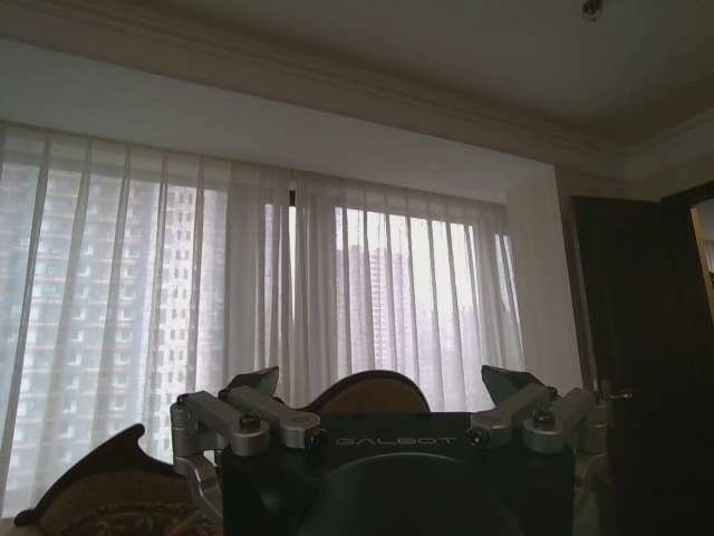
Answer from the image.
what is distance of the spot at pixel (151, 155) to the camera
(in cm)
Approximately 247cm
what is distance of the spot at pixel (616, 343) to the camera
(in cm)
Approximately 228cm
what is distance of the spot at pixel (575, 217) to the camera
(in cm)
Approximately 238cm
